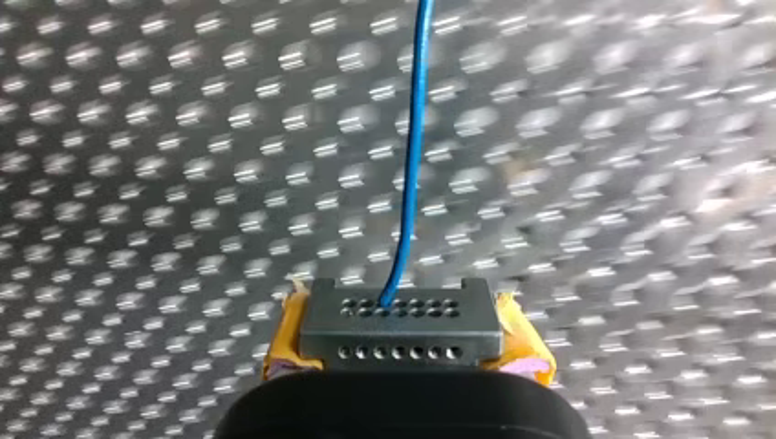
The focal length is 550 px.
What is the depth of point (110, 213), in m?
0.222
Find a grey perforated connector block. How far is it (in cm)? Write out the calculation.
Position in the image: (438, 330)
Edges: (302, 325), (498, 323)
Apparent span = sqrt((498 - 302)^2 + (325 - 323)^2) = 196 px
Actual span: about 3.9 cm
Distance = focal length * actual span / apparent span = 550 * 3.9 / 196 = 10.9 cm
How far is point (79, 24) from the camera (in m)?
0.192
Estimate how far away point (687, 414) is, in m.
0.214
